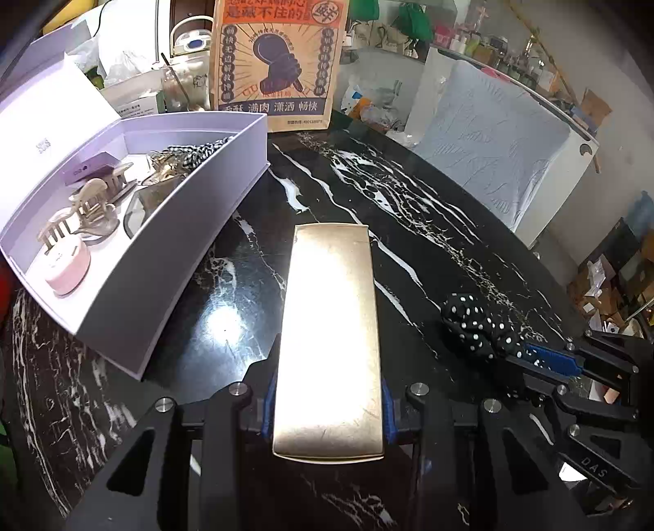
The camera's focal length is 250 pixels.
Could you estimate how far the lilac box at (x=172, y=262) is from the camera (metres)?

Approximately 0.127 m.

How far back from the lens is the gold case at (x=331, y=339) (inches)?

Looks like 3.4 in.

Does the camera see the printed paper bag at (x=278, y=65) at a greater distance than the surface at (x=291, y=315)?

yes

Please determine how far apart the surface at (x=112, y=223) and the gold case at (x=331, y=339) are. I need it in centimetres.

My estimate is 20.9 cm.

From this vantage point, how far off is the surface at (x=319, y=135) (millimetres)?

The camera is 295 mm from the surface at (x=319, y=135).

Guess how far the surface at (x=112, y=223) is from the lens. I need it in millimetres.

Its depth is about 155 mm.

